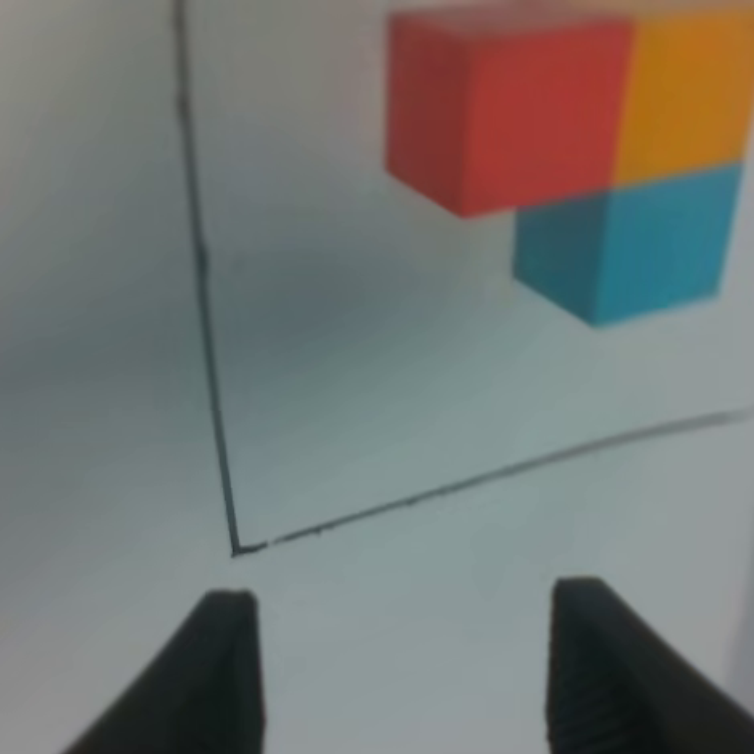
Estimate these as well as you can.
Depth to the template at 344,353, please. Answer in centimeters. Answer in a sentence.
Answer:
In camera coordinates, the template at 344,353 has a depth of 25.3 centimeters.
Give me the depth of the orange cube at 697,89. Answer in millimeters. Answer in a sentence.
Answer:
The estimated depth of the orange cube at 697,89 from the camera is 226 millimeters.
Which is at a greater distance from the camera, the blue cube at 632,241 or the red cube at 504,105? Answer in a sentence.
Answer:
Of the blue cube at 632,241 and the red cube at 504,105, the one farther from the camera is the blue cube.
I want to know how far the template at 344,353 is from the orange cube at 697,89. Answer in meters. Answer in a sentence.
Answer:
The segment joining the template at 344,353 and the orange cube at 697,89 has a length of 0.105 meters.
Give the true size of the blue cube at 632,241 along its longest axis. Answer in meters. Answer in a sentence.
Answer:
The longest measurement of the blue cube at 632,241 is around 0.055 meters.
